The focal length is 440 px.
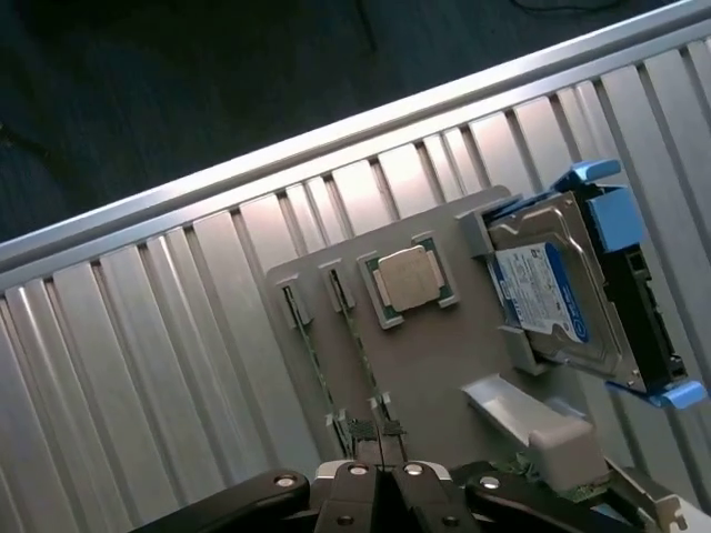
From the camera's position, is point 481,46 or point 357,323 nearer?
point 357,323

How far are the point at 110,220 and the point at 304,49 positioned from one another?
3.466ft

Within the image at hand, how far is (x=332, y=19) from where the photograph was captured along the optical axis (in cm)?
123.3

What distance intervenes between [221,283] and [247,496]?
275mm

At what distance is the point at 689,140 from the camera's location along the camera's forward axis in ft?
1.20

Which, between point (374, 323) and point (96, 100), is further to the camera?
point (96, 100)

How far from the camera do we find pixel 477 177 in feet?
1.18

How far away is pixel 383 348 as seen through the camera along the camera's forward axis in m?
0.34

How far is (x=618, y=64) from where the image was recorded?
0.36 metres

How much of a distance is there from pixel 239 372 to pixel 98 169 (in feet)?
3.59

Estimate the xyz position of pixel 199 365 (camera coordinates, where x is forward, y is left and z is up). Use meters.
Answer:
(0.348, 0.124, -0.075)

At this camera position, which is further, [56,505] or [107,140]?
[107,140]

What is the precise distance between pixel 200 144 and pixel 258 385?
101.9cm

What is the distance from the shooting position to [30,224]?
3.841 ft

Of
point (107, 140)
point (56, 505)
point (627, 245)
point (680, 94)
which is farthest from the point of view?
point (107, 140)

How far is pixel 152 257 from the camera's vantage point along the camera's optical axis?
0.35 meters

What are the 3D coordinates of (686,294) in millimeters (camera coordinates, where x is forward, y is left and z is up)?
(363, -278, -19)

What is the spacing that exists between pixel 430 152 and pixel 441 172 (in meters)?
0.02

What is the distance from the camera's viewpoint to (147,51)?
47.67 inches

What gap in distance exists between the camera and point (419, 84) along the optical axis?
4.045 feet

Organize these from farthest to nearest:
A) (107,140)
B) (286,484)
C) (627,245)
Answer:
1. (107,140)
2. (627,245)
3. (286,484)

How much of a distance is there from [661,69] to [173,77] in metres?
1.20

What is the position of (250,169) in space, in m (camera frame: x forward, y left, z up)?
(0.353, 0.084, 0.083)
